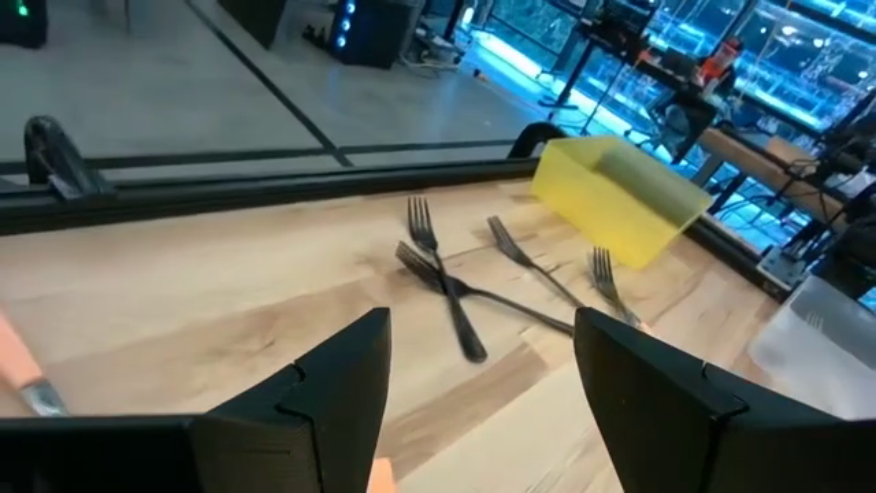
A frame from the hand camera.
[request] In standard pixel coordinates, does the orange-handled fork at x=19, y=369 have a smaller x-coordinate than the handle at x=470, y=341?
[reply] Yes
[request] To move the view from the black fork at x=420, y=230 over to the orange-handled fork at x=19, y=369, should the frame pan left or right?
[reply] Left
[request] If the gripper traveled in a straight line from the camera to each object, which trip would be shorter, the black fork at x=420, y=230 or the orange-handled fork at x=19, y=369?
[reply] The orange-handled fork
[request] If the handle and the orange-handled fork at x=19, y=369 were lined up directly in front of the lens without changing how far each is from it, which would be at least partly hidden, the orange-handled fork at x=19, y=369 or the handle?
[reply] The handle
